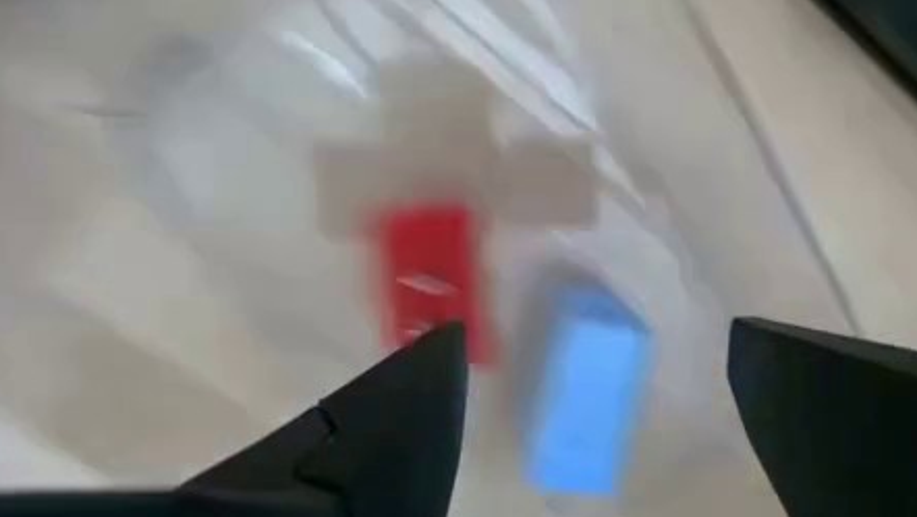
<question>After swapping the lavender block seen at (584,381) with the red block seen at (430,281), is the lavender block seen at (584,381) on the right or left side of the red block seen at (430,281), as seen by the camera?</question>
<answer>Left</answer>
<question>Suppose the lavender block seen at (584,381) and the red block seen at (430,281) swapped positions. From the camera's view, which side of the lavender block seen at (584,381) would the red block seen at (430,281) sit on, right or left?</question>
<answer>Right</answer>
